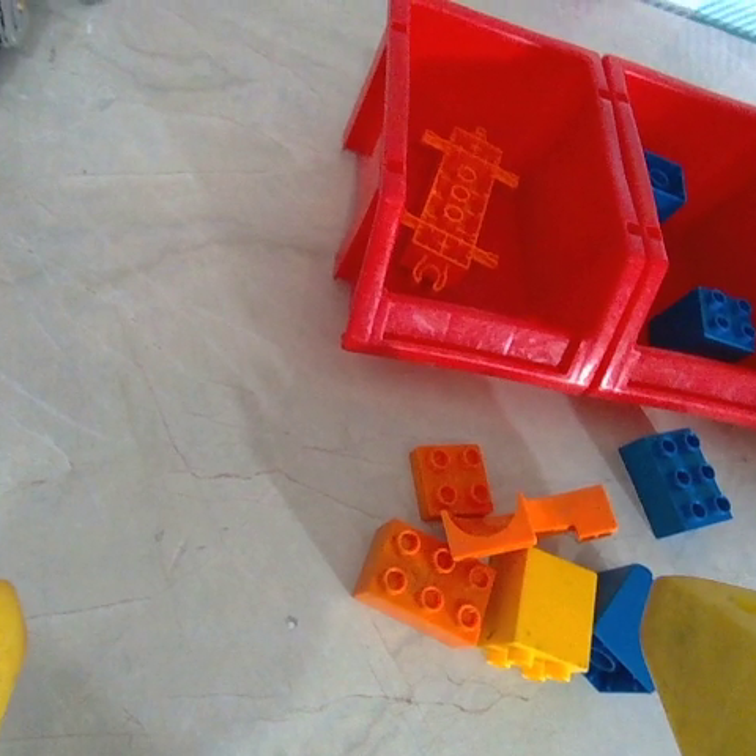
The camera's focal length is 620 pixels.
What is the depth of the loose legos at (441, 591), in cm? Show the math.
Real size ≈ 5.1 cm
Edges: (369, 555), (485, 613)
Apparent size = sqrt((485 - 369)^2 + (613 - 555)^2) = 130 px
Depth = focal length * real size / apparent size = 620 * 5.1 / 130 = 24.3 cm
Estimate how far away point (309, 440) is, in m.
0.272
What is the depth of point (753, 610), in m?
0.078
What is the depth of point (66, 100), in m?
0.314
